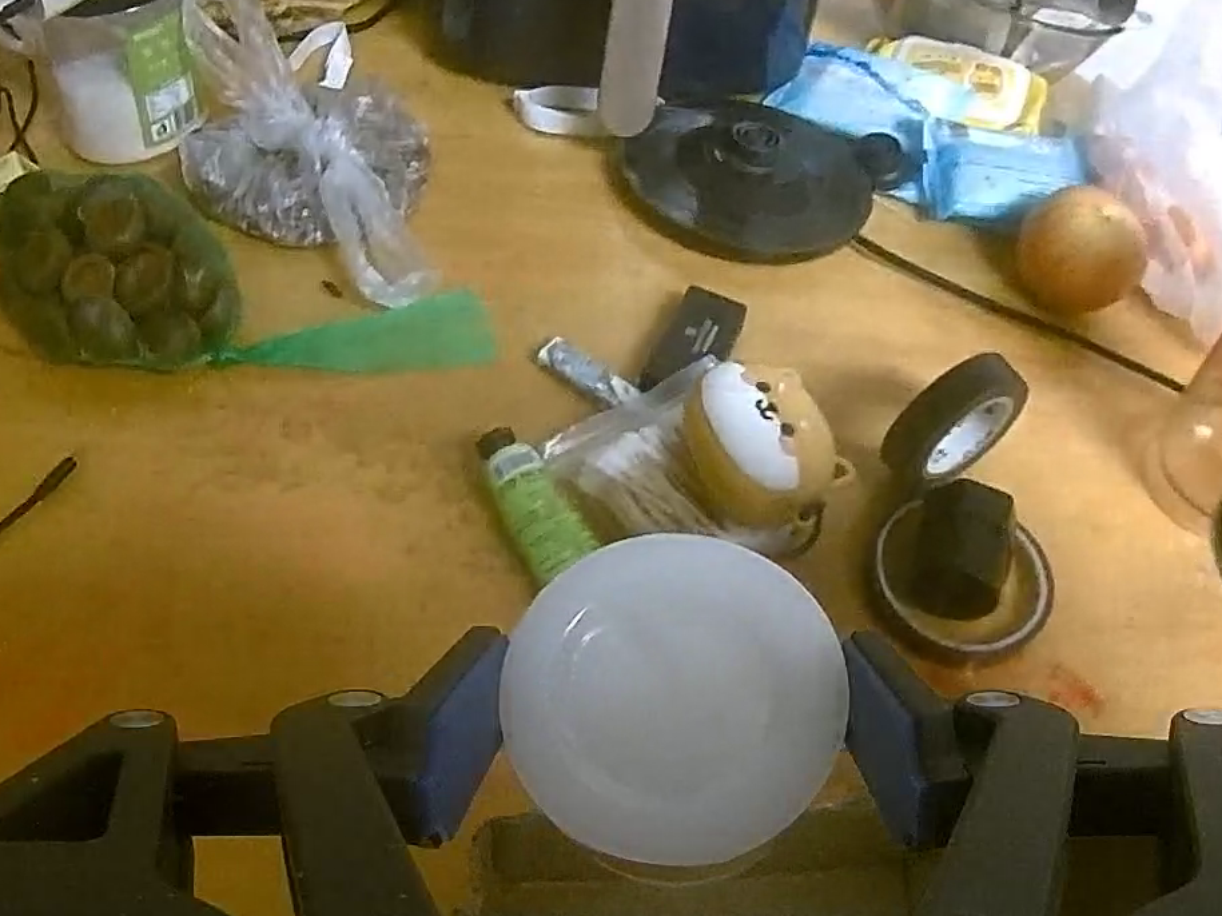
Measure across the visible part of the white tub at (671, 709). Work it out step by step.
Real span ≈ 4.7 cm
Edges: (674, 534), (674, 867)
Span in pixels = 867 − 534 = 333 px
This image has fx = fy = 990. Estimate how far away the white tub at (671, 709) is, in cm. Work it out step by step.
Distance from the camera = focal length × real span ÷ span in pixels = 990 × 4.7 ÷ 333 = 14.0 cm
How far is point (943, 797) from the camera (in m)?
0.097
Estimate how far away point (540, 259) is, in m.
0.506
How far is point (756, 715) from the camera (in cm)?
13.0
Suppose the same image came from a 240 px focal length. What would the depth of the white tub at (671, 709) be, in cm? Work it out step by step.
Distance from the camera = focal length × real span ÷ span in pixels = 240 × 4.7 ÷ 333 = 3.4 cm
